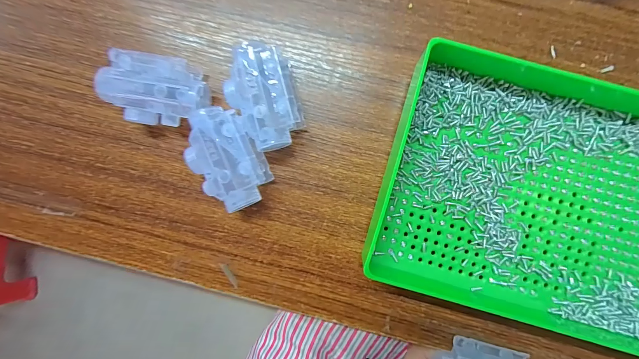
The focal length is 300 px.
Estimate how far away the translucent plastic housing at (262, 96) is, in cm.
20.7
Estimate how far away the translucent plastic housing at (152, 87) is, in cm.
20.7
